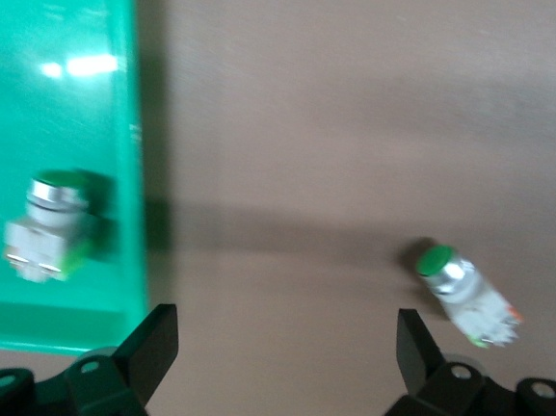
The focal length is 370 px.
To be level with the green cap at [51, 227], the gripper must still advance 2.0 in.
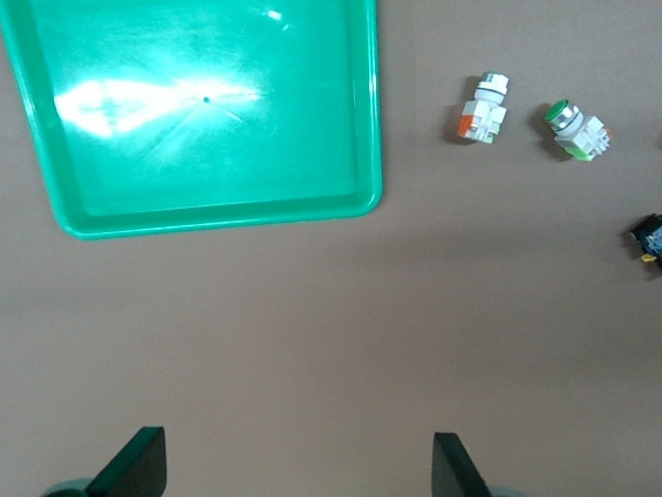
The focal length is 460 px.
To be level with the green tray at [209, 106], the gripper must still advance 12.1 in.
